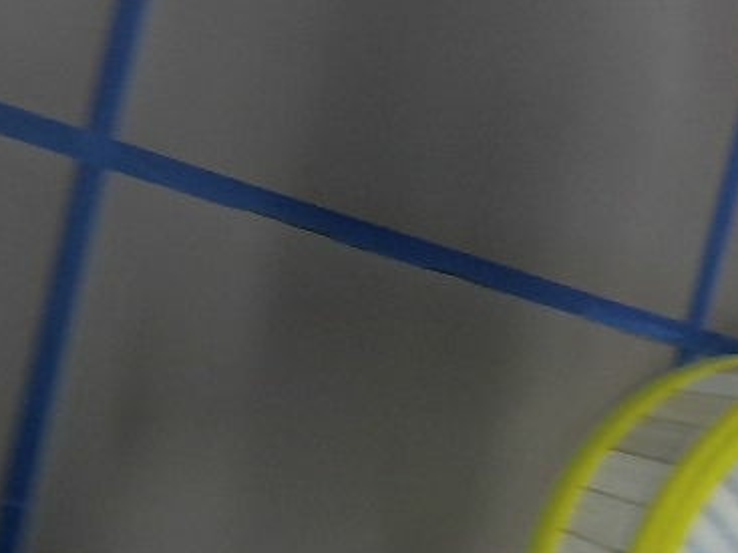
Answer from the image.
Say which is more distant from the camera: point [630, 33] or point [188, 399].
Of point [630, 33] and point [188, 399], the camera is farther from point [630, 33].

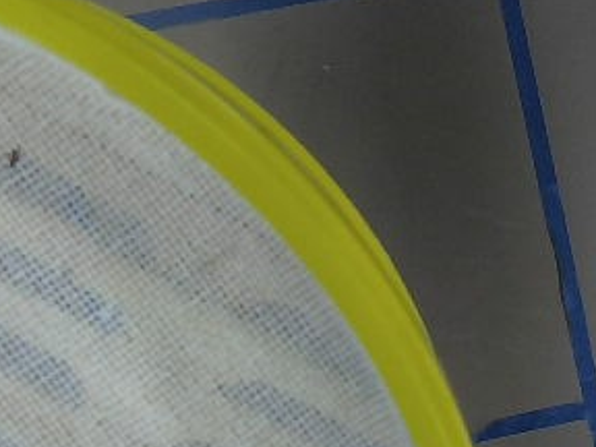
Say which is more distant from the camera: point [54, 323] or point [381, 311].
Of point [54, 323] and point [381, 311], the camera is farther from point [54, 323].

